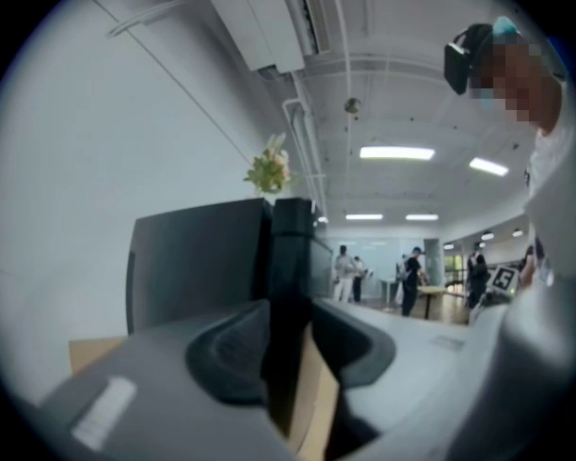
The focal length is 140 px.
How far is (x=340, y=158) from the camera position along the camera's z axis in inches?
125.67

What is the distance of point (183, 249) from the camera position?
0.134 m

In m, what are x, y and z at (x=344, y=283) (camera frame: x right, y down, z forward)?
(1.287, 1.206, 2.968)

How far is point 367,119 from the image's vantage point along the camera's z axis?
76.31 inches

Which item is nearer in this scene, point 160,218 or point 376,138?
point 160,218

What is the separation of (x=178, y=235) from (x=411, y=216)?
6.377m

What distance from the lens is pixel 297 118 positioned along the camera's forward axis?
1.460 metres

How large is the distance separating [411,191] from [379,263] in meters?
2.696

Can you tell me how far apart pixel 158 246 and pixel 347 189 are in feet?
16.228

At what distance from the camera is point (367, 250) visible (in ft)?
16.076

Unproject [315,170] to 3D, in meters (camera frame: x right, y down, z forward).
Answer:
(0.506, -1.093, 2.448)

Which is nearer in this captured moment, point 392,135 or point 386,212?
point 392,135

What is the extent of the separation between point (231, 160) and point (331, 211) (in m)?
4.731

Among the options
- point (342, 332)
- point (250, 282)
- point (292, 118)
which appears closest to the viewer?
point (342, 332)

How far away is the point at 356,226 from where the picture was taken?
5288 mm

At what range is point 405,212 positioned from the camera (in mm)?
4454

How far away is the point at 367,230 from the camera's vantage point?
5070 mm

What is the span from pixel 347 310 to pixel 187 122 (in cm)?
116.2

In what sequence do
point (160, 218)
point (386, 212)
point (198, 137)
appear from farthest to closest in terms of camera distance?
point (386, 212) → point (198, 137) → point (160, 218)

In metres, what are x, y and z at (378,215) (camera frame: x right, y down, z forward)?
(3.409, -0.551, 4.782)

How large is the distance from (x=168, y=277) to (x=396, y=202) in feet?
18.665

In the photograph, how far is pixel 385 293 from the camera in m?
3.970

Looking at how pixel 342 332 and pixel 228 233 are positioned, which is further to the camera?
pixel 228 233
